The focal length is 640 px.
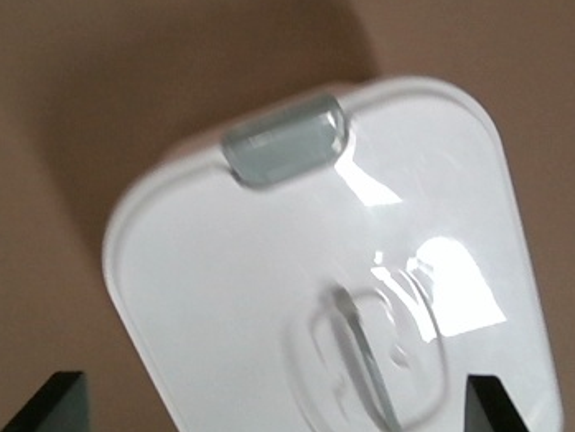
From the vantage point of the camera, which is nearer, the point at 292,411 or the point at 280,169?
the point at 280,169

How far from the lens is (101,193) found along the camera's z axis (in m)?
0.48

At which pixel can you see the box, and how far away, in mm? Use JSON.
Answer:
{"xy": [215, 262], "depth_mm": 353}

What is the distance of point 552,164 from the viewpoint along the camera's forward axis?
21.57 inches

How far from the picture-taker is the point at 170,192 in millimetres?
335

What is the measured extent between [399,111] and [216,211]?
11.2cm

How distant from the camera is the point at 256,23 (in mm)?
460

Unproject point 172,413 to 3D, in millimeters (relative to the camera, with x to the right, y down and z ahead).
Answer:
(-68, 115, 389)

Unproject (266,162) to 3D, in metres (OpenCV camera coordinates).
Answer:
(-0.011, -0.028, 0.333)

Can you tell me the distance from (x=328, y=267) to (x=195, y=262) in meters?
0.07

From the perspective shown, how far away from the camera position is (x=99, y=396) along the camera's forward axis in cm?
54.5

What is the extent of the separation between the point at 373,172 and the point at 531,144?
0.824ft

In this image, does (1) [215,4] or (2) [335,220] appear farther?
(1) [215,4]

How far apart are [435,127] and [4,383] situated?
397 mm

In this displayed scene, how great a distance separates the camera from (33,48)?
439 mm

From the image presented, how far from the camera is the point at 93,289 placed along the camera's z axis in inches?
20.10

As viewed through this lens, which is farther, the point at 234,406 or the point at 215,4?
the point at 215,4

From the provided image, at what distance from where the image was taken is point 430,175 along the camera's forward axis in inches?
14.07
